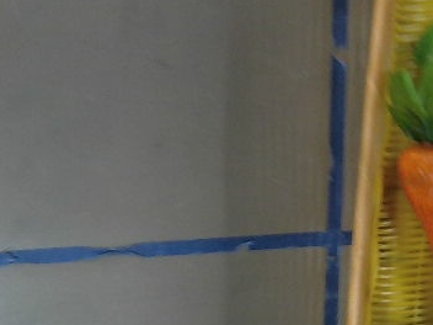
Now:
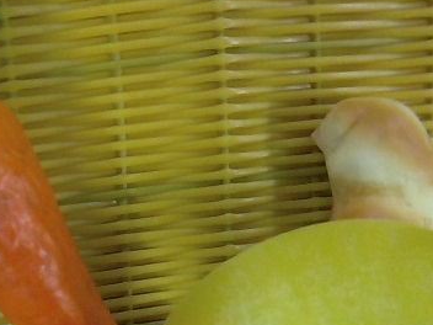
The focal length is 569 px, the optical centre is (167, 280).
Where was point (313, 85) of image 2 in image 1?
out of view
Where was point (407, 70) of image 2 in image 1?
out of view
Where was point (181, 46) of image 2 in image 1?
out of view
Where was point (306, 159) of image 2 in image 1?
out of view
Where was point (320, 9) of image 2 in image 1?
out of view
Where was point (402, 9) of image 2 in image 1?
out of view
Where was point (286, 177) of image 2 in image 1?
out of view
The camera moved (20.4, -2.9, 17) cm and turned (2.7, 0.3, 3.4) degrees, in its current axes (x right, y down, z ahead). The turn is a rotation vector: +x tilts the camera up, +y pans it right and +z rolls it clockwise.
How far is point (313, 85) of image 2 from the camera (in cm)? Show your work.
Match in image 1: out of view, so can't triangulate
Depth ≈ 18.7 cm
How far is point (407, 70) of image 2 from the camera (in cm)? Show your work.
Match in image 1: out of view, so can't triangulate
Depth ≈ 18.9 cm
